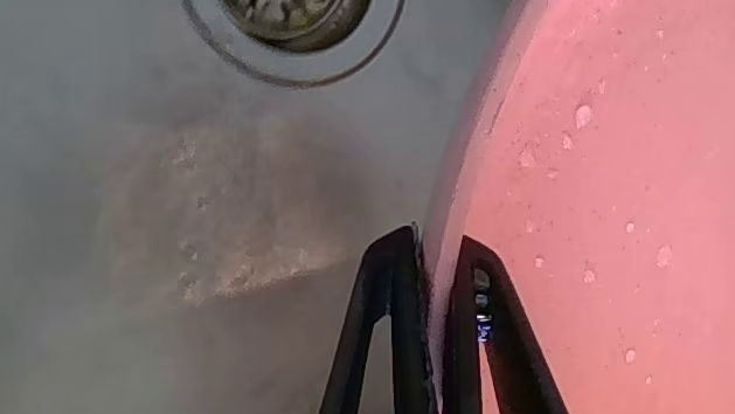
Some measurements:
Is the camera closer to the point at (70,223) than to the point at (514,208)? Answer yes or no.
no
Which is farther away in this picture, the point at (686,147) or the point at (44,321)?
the point at (44,321)
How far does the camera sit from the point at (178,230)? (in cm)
37.7 centimeters
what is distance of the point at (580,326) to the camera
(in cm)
16.4 centimeters
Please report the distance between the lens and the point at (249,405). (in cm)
39.1 centimeters
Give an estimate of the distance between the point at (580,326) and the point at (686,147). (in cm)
4.6 centimeters
